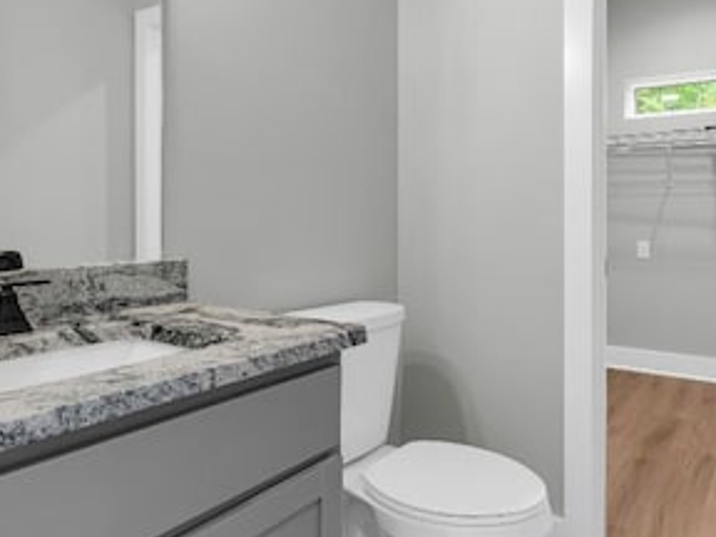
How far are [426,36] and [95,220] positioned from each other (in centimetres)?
115

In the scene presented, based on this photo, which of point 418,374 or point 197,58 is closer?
point 197,58

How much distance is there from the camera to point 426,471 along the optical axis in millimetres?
1469

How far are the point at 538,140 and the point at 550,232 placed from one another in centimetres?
27

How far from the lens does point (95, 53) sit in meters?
1.30

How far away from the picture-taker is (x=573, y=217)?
1.63 metres

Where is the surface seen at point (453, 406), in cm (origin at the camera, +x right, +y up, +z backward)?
(32, -43, -197)

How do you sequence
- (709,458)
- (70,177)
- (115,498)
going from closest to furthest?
(115,498) → (70,177) → (709,458)

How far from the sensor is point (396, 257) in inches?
80.5

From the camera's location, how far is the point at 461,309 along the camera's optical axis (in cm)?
192

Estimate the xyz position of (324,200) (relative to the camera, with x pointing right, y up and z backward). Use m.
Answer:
(-0.08, 0.20, -1.76)

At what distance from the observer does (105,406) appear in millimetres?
744

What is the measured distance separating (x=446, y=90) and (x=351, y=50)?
12.5 inches

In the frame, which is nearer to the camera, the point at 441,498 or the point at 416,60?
the point at 441,498

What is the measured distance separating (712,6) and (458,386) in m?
2.95

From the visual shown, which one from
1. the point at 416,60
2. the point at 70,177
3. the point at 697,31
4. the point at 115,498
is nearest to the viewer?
the point at 115,498

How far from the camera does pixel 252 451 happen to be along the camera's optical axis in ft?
3.08

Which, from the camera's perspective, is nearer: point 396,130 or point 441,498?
point 441,498

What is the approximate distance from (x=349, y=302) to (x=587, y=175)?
0.77m

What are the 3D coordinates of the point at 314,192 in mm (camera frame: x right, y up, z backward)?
(-104, 216, -1735)

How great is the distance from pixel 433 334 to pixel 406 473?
61 centimetres

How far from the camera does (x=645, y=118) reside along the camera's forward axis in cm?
365

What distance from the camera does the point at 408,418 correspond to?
2.08 meters
